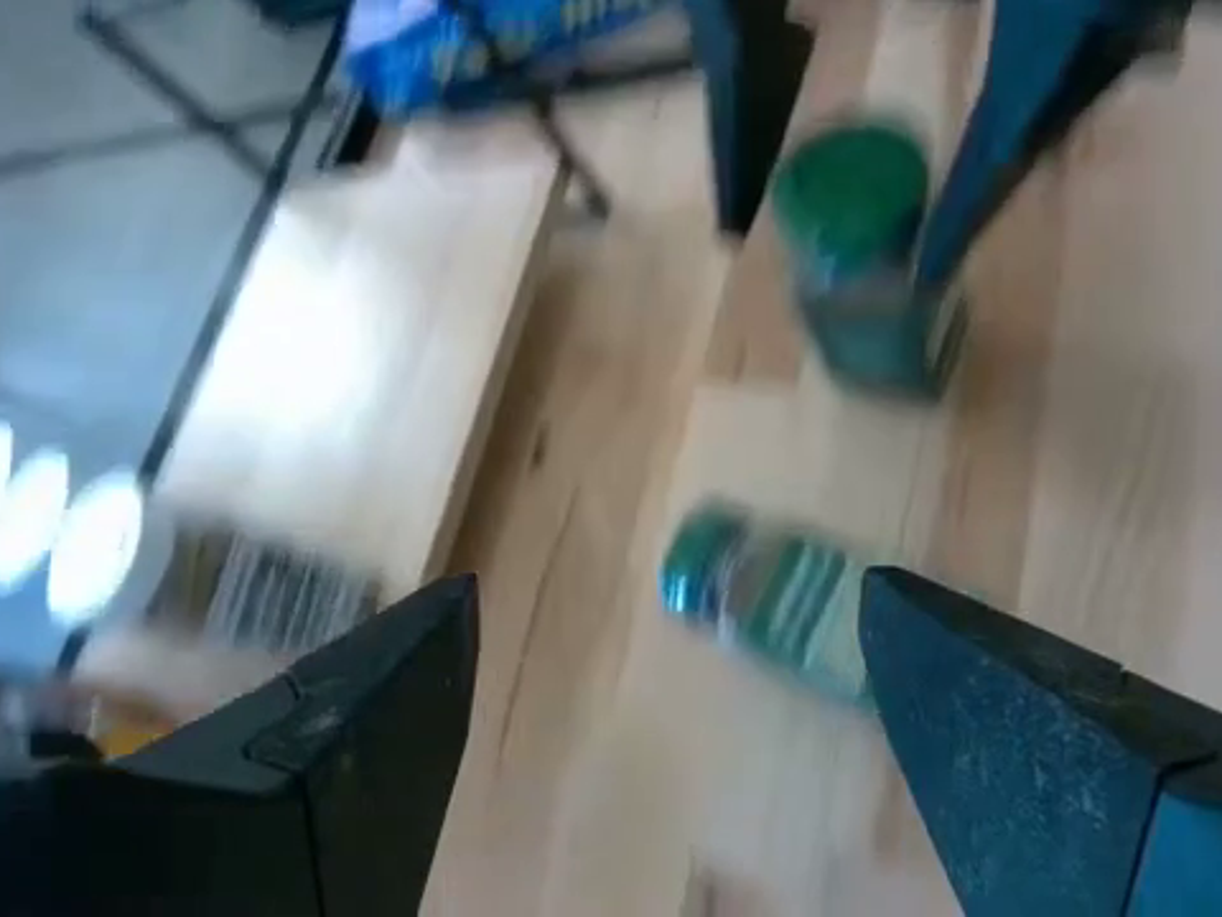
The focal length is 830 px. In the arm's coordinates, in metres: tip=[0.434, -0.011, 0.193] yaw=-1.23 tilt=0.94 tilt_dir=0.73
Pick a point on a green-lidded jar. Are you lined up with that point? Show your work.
Green-lidded jar: pixel (759, 582)
Spot straight below the gripper: (901, 779)
Offset right in the picture: about -0.027 m
Offset up in the picture: about 0.056 m
Picture right, in the arm's axes = (cos(yaw), sin(yaw)) = (cos(-1.23), sin(-1.23)) = (0.334, -0.942)
Picture up, in the arm's axes = (-sin(yaw), cos(yaw)) = (0.942, 0.334)
Move = offset right * picture right + offset up * picture up = -0.027 * (0.334, -0.942) + 0.056 * (0.942, 0.334) = (0.044, 0.044) m
New position = tip + move = (0.434, -0.011) + (0.044, 0.044) = (0.478, 0.033) m
Length of the move = sqrt(0.044^2 + 0.044^2) = 0.062 m
Lined up (within 0.02 m)? 0.062 >= 0.02, so no
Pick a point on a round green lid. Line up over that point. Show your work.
Round green lid: pixel (849, 182)
Spot straight below the gripper: (901, 779)
Offset right in the picture: about 0.029 m (measured parallel to the ground, though from here the point appears left of the landing spot)
Offset up in the picture: about 0.124 m
Picture right, in the arm's axes = (cos(yaw), sin(yaw)) = (cos(-1.23), sin(-1.23)) = (0.334, -0.942)
Picture up, in the arm's axes = (-sin(yaw), cos(yaw)) = (0.942, 0.334)
Move = offset right * picture right + offset up * picture up = 0.029 * (0.334, -0.942) + 0.124 * (0.942, 0.334) = (0.126, 0.014) m
New position = tip + move = (0.434, -0.011) + (0.126, 0.014) = (0.560, 0.003) m
Length of the move = sqrt(0.126^2 + 0.014^2) = 0.127 m
Lined up to begin with (within 0.02 m)? 0.127 >= 0.02, so no
